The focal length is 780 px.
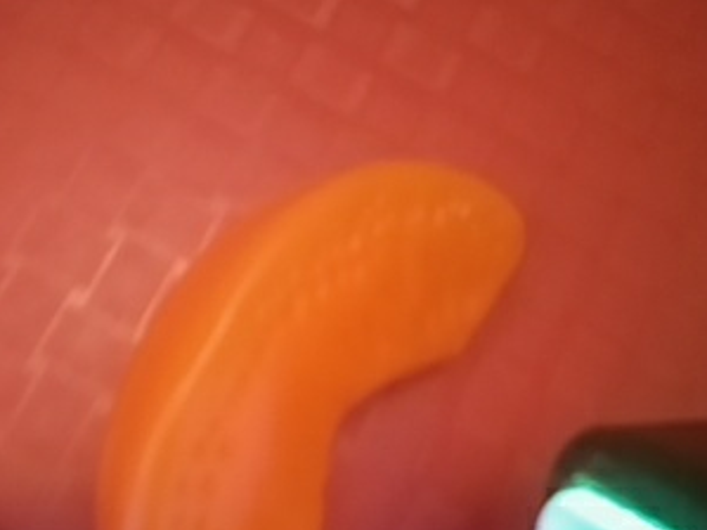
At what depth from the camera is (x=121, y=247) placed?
84 millimetres

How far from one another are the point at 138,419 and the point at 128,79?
0.04 metres

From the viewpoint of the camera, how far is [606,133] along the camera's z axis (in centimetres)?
10.0

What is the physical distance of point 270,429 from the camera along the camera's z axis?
0.07m

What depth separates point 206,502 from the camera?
0.07 m

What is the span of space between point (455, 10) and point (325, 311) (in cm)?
4.6

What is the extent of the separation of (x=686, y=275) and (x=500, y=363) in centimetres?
2.7

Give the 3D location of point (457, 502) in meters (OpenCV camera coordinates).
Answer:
(0.011, 0.026, 0.086)

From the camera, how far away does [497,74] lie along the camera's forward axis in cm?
9.8

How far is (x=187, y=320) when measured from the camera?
7.4 cm

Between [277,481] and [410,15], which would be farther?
[410,15]

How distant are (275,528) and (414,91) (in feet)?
0.17

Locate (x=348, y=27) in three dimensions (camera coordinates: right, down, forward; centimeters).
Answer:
(0.0, -2.9, 9.6)

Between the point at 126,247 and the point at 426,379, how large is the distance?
0.119ft

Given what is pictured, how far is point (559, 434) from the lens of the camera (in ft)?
0.29

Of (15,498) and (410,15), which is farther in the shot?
(410,15)

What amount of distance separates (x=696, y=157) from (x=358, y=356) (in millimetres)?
54

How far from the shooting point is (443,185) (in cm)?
8.0

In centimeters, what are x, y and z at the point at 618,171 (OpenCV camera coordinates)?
(3.2, -1.1, 9.9)

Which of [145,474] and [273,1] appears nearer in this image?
[145,474]

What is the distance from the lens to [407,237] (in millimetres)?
78
